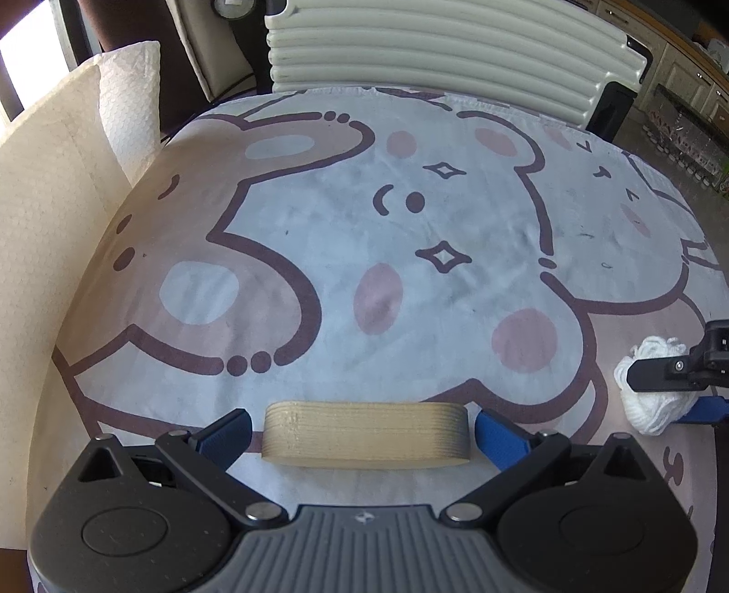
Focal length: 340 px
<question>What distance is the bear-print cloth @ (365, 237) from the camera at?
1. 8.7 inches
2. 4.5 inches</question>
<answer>1. 8.7 inches</answer>
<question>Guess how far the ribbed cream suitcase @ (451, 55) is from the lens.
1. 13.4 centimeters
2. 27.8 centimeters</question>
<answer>2. 27.8 centimeters</answer>
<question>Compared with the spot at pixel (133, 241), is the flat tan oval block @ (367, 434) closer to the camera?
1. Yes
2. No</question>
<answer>1. Yes</answer>
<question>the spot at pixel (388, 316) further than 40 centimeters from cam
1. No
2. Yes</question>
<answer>1. No</answer>
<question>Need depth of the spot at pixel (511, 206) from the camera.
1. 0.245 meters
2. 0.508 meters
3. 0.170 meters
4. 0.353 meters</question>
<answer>1. 0.245 meters</answer>
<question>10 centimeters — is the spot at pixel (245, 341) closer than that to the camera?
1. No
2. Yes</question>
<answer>1. No</answer>
